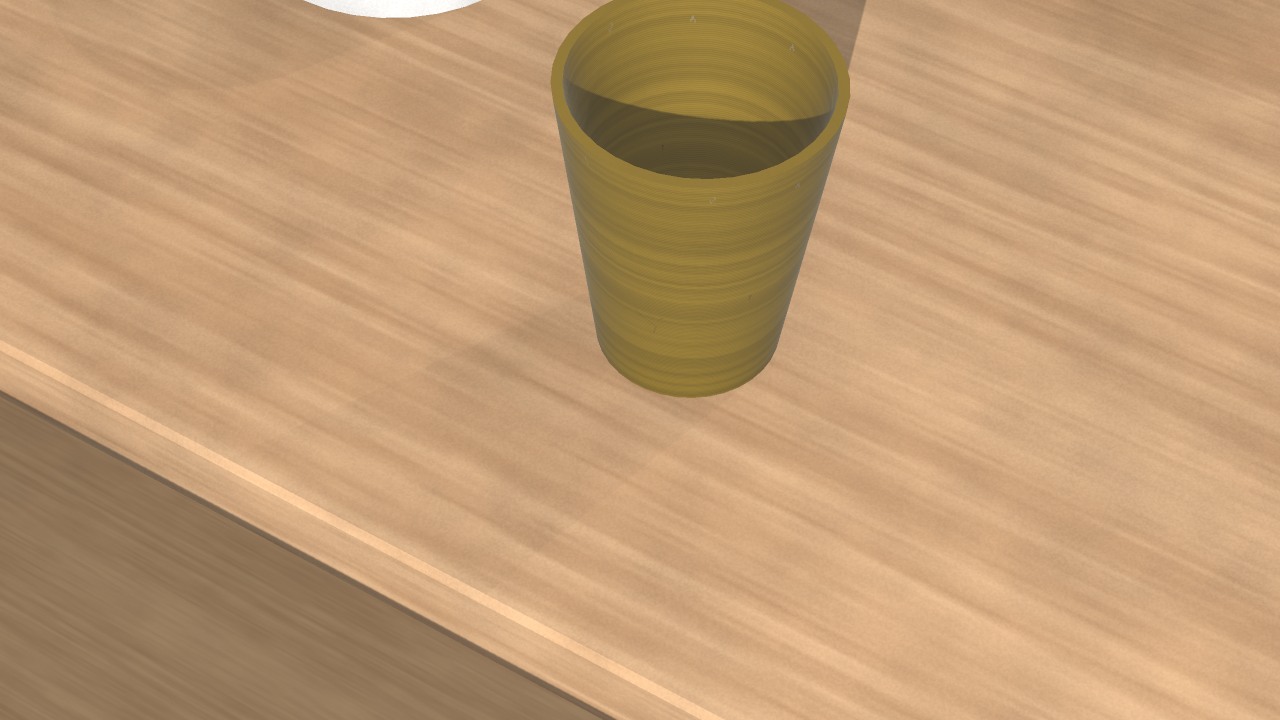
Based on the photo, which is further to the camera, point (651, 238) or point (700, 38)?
point (700, 38)

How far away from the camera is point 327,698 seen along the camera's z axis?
3.925 ft

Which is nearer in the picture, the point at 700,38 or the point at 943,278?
the point at 700,38

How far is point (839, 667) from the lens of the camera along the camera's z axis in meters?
0.516

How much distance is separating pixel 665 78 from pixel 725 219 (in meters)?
0.069

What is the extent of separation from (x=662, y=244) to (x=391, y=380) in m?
0.103

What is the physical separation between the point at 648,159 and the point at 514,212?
61mm

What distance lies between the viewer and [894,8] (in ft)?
2.223

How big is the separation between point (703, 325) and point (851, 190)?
0.105 meters

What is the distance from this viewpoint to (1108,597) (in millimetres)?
531

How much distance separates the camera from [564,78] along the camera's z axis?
0.517 metres

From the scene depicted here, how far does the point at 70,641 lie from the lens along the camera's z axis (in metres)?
1.218

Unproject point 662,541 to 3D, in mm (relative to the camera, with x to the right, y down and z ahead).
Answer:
(6, 48, 540)

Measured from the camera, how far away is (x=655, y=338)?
549 mm

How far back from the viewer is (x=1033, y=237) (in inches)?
24.10

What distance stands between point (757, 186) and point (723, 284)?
39 millimetres

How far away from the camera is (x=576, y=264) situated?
602 millimetres

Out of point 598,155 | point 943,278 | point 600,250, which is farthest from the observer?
point 943,278

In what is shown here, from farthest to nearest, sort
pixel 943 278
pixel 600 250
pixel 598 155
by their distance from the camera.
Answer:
pixel 943 278
pixel 600 250
pixel 598 155

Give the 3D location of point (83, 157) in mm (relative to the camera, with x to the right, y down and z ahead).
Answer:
(-171, -62, 627)

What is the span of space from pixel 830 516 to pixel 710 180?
0.106 meters

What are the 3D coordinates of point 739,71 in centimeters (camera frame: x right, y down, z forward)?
(2.7, -7.8, 55.1)
